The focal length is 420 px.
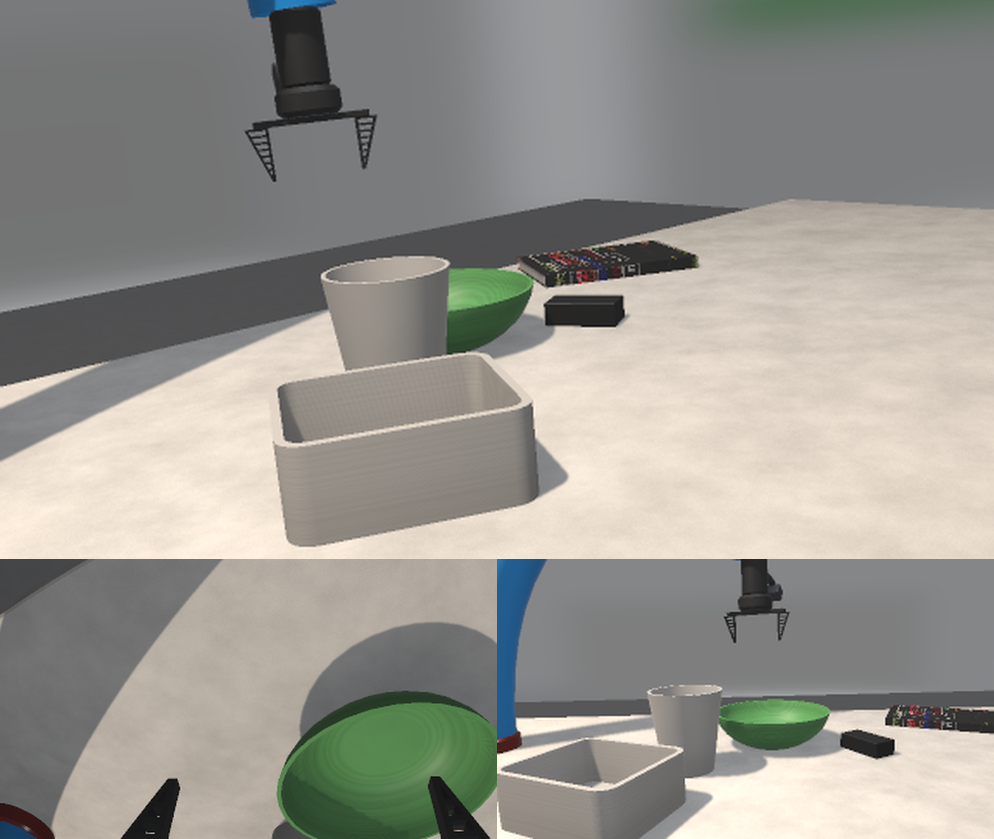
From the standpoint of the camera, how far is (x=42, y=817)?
1.405ft

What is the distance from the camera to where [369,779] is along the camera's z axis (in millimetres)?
337

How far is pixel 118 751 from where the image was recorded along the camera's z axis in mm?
341

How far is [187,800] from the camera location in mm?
379

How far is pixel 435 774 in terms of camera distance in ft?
1.050

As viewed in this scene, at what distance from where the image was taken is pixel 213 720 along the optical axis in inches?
12.21

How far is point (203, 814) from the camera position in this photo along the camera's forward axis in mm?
391

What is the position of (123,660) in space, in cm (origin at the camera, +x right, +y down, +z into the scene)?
(-8.6, -2.5, 28.0)

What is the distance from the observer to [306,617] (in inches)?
9.82

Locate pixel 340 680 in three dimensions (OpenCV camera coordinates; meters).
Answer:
(0.061, -0.013, 0.278)

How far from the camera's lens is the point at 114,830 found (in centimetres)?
42.7

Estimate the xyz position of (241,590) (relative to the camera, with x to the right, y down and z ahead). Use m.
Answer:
(-0.004, -0.063, 0.241)
